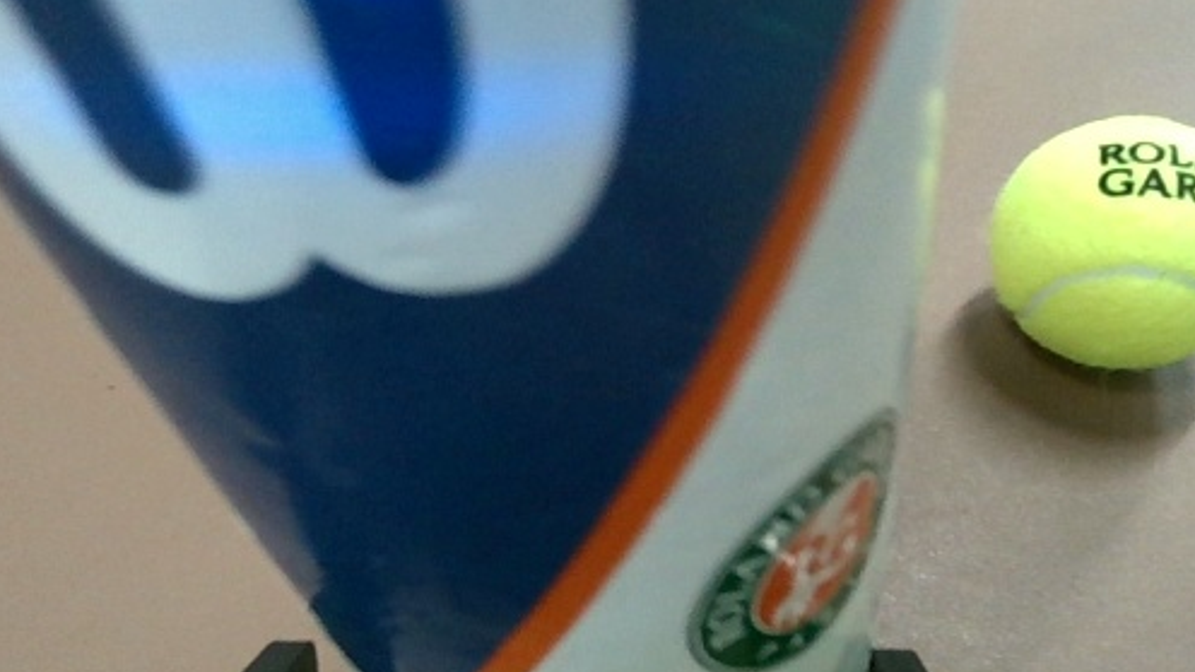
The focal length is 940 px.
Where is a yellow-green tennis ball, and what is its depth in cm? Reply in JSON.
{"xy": [1131, 234], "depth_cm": 22.1}
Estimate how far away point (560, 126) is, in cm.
6.1
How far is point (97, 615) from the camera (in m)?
0.211
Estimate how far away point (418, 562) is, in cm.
8.6
